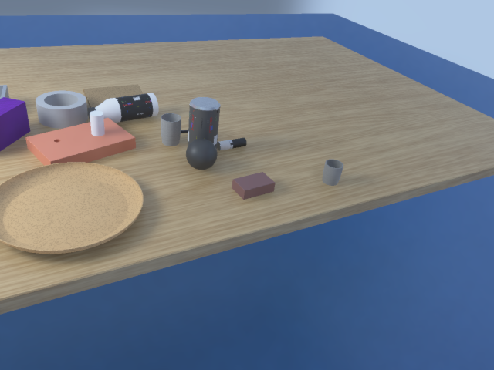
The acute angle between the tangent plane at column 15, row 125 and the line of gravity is 0 deg.
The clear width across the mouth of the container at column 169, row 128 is 4 centimeters.
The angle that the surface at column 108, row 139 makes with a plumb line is 90 deg.
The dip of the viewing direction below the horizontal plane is 33 deg.
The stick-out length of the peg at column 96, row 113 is 5 centimeters.
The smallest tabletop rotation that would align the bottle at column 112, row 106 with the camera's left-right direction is 35 deg.
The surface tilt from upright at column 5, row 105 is 90 deg.
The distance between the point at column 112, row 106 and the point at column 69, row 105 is 10 centimeters.
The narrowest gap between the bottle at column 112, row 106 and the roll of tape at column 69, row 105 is 1 centimeter.
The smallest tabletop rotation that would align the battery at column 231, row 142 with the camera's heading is 56 deg.
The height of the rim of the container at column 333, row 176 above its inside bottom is 4 centimeters.
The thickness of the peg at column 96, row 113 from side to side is 3 centimeters.
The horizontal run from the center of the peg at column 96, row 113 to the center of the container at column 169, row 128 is 16 centimeters.
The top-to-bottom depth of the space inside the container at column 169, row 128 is 6 centimeters.
